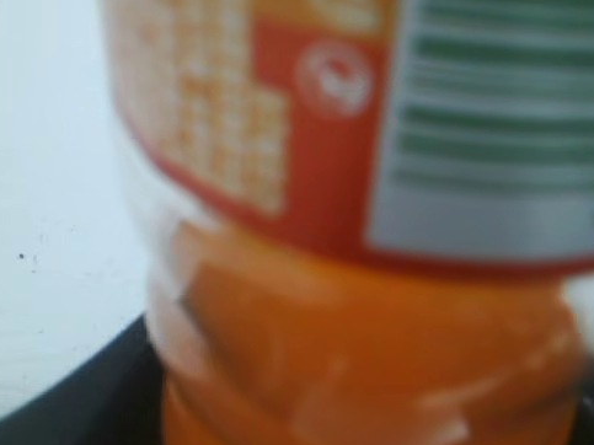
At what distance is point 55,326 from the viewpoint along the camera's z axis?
0.159 meters

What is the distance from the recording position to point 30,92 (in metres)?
0.227

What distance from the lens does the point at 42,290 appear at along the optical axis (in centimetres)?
16.7

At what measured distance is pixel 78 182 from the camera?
20.2cm

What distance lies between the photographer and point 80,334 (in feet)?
0.519

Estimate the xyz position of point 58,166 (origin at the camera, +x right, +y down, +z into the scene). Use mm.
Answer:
(-80, -19, 207)

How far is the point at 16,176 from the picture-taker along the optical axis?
0.202 meters

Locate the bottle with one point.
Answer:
(401, 209)

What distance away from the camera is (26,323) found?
0.159 meters

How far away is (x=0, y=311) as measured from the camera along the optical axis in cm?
16.1
